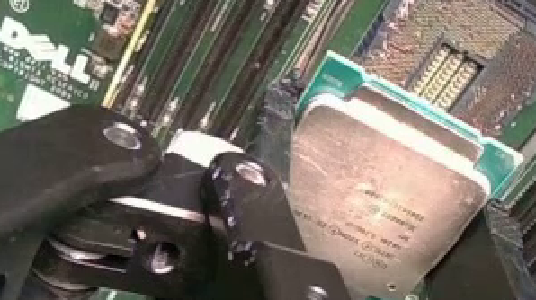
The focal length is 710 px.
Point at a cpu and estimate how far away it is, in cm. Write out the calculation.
Pixel: (387, 214)
Endpoints: (292, 141), (458, 238)
Span in pixels = √((458 - 292)² + (238 - 141)²) = 192 px
Real span ≈ 4.0 cm
Distance = focal length · real span / span in pixels = 710 · 4.0 / 192 = 14.8 cm
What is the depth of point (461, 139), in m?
0.144
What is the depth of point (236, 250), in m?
0.098
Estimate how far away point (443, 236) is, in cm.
15.0
